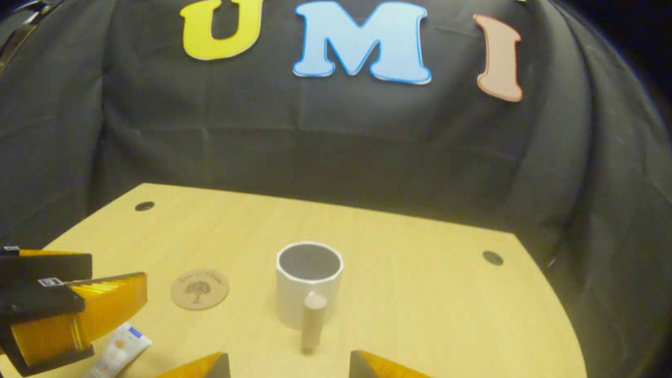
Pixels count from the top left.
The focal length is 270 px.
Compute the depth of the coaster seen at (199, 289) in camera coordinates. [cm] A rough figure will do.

approximately 32 cm

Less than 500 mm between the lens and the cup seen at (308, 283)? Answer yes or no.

yes

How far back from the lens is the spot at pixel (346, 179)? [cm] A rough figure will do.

approximately 76 cm

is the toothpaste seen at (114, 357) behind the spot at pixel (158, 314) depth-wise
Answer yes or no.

no

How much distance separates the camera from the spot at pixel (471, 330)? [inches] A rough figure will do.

approximately 12 in

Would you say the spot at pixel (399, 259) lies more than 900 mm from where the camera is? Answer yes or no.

no

